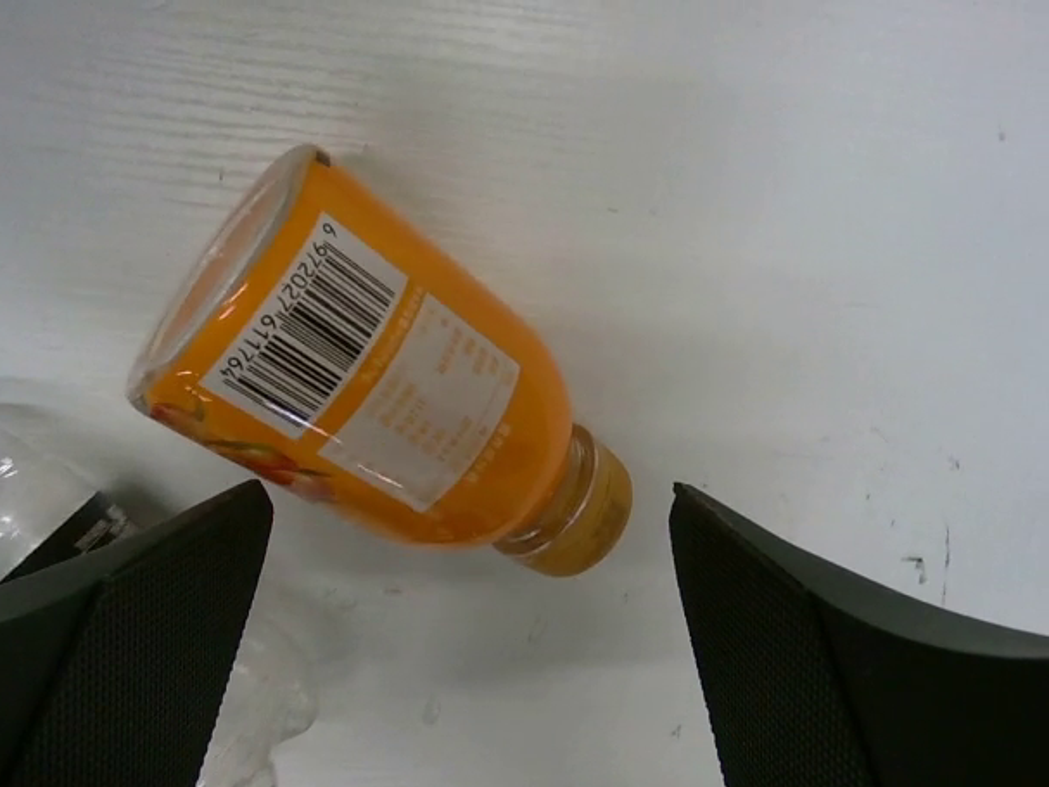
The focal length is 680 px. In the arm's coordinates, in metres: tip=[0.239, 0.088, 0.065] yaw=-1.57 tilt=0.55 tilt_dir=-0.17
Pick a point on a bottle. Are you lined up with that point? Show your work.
Bottle: at (329, 353)
Where the gripper would land: (467, 500)
Gap right in the picture ≈ -0.025 m
Gap up in the picture ≈ 0.038 m
Picture right, in the arm's axes = (cos(yaw), sin(yaw)) = (cos(-1.57), sin(-1.57)) = (0.001, -1.000)
Picture up, in the arm's axes = (-sin(yaw), cos(yaw)) = (1.000, 0.001)
Move = gap right × picture right + gap up × picture up = -0.025 × (0.001, -1.000) + 0.038 × (1.000, 0.001) = (0.038, 0.025) m
Target = tip + move = (0.239, 0.088) + (0.038, 0.025) = (0.277, 0.113) m
Distance to move = √(0.038² + 0.025²) = 0.045 m
Lined up (within 0.02 m)? 0.045 ≥ 0.02, so no
